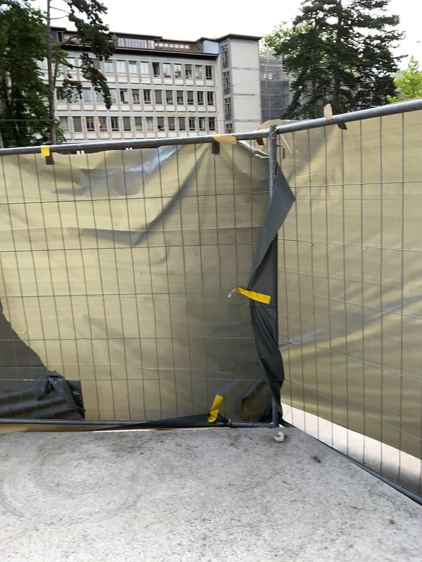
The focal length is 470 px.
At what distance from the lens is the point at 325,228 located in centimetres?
284

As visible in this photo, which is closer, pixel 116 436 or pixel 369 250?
pixel 369 250

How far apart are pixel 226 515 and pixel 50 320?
184cm

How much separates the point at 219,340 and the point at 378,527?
1.39 meters

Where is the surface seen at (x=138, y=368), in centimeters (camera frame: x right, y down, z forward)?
(-50, 61, 320)

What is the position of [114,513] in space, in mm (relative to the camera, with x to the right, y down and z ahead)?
(-450, 1082, 2160)

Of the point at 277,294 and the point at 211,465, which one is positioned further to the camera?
the point at 277,294

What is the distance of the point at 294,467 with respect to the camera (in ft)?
7.77

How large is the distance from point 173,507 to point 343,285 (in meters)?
1.56

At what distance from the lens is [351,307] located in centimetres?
281

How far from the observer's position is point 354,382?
290 cm

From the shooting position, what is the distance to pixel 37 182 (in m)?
2.87

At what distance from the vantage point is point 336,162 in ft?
8.26

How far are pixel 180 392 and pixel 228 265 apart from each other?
97 cm

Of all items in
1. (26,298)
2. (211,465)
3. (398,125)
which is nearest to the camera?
(398,125)

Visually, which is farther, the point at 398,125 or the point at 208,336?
the point at 208,336

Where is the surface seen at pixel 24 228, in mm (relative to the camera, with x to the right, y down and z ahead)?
(-1212, -330, 3023)

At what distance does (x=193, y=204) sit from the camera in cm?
272

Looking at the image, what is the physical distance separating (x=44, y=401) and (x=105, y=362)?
485 millimetres

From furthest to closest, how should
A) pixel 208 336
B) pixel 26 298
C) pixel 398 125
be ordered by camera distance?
pixel 26 298 → pixel 208 336 → pixel 398 125

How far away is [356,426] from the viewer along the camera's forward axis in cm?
298

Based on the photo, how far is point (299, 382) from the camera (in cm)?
321

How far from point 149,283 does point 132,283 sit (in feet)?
0.42
